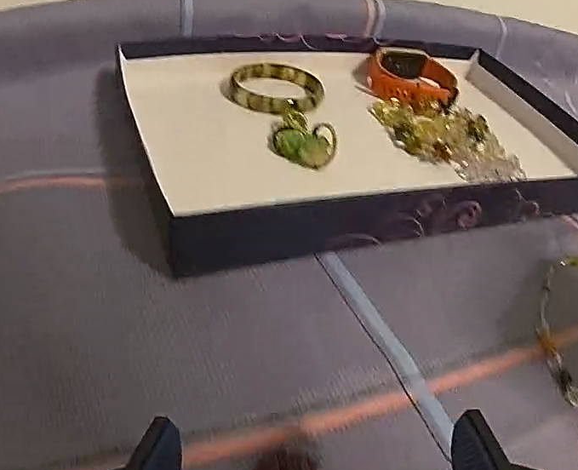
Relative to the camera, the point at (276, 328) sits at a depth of 19cm.
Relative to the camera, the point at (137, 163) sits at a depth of 26cm.
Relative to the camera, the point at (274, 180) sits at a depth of 26cm.
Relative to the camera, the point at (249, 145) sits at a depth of 28cm.
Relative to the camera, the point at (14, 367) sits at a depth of 16cm.
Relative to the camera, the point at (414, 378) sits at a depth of 18cm.
